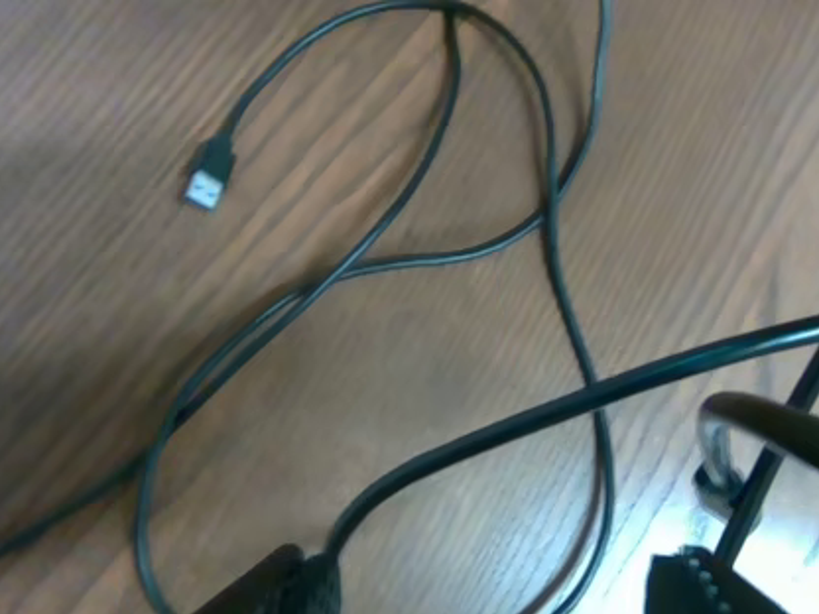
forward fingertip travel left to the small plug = 22.0 centimetres
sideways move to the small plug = left: 12.5 centimetres
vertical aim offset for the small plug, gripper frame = up: 2.6 centimetres
